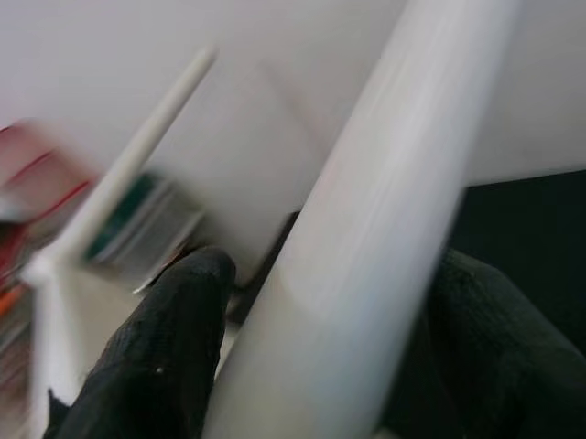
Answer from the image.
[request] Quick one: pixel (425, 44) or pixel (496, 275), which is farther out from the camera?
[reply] pixel (425, 44)
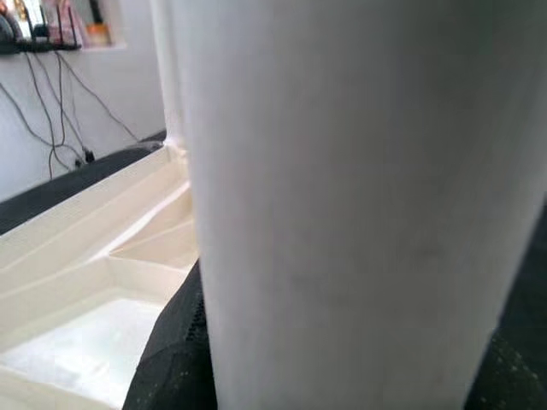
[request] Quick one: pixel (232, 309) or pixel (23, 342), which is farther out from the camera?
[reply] pixel (23, 342)
